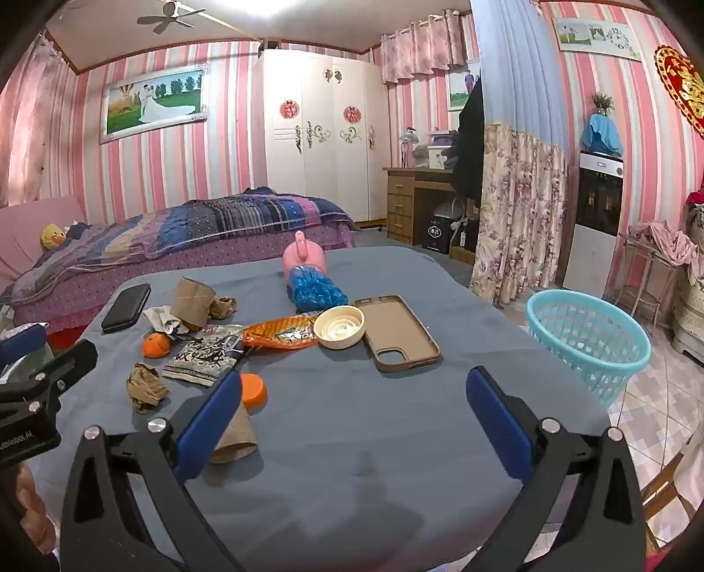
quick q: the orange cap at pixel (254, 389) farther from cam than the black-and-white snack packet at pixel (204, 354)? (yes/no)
No

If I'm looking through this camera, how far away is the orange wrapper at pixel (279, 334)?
It's roughly 335 millimeters from the lens.

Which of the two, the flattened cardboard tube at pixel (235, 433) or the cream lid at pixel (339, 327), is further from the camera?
The cream lid, it's more distant.

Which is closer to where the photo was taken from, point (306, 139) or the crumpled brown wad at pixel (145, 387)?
The crumpled brown wad at pixel (145, 387) is nearer the lens.

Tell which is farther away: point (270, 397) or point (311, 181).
My answer is point (311, 181).

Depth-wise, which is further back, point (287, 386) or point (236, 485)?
Farther: point (287, 386)

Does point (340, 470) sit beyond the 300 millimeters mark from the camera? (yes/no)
No

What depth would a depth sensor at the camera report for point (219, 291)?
Maybe 447 millimeters.

